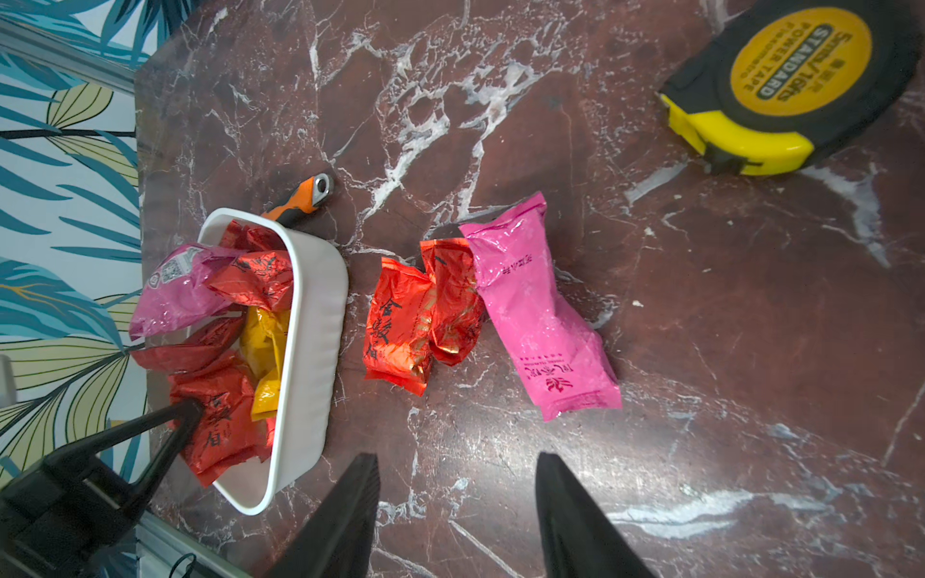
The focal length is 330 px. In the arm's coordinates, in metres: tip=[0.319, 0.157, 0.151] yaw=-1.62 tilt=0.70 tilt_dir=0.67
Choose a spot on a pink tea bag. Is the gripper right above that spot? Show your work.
Pink tea bag: at (554, 346)
Where the gripper would land: (547, 383)
Gap right in the image ≈ 0.007 m
Gap up in the image ≈ 0.023 m
Image right, in the arm's axes = (cos(yaw), sin(yaw)) = (cos(-1.62), sin(-1.62)) = (-0.049, -0.999)
Image up, in the arm's axes = (-sin(yaw), cos(yaw)) = (0.999, -0.049)
Move = gap right × image right + gap up × image up = 0.007 × (-0.049, -0.999) + 0.023 × (0.999, -0.049) = (0.023, -0.008) m
Goal = tip + move = (0.319, 0.157) + (0.023, -0.008) = (0.342, 0.149) m
Distance to move = √(0.023² + (-0.008)²) = 0.024 m
Lined up (within 0.02 m)? 0.024 ≥ 0.02, so no
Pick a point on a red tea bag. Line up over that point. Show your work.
Red tea bag: at (396, 346)
Where the gripper would land: (547, 383)
Gap right in the image ≈ -0.113 m
Gap up in the image ≈ 0.012 m
Image right, in the arm's axes = (cos(yaw), sin(yaw)) = (cos(-1.62), sin(-1.62)) = (-0.049, -0.999)
Image up, in the arm's axes = (-sin(yaw), cos(yaw)) = (0.999, -0.049)
Move = gap right × image right + gap up × image up = -0.113 × (-0.049, -0.999) + 0.012 × (0.999, -0.049) = (0.018, 0.112) m
Goal = tip + move = (0.319, 0.157) + (0.018, 0.112) = (0.337, 0.269) m
Distance to move = √(0.018² + 0.112²) = 0.113 m
Already lined up (within 0.02 m)? 0.113 ≥ 0.02, so no
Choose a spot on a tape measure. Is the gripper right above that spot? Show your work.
Tape measure: at (804, 69)
Where the gripper would land: (547, 383)
Gap right in the image ≈ 0.107 m
Gap up in the image ≈ 0.135 m
Image right, in the arm's axes = (cos(yaw), sin(yaw)) = (cos(-1.62), sin(-1.62)) = (-0.049, -0.999)
Image up, in the arm's axes = (-sin(yaw), cos(yaw)) = (0.999, -0.049)
Move = gap right × image right + gap up × image up = 0.107 × (-0.049, -0.999) + 0.135 × (0.999, -0.049) = (0.130, -0.114) m
Goal = tip + move = (0.319, 0.157) + (0.130, -0.114) = (0.449, 0.043) m
Distance to move = √(0.130² + (-0.114)²) = 0.173 m
Lined up (within 0.02 m)? 0.173 ≥ 0.02, so no
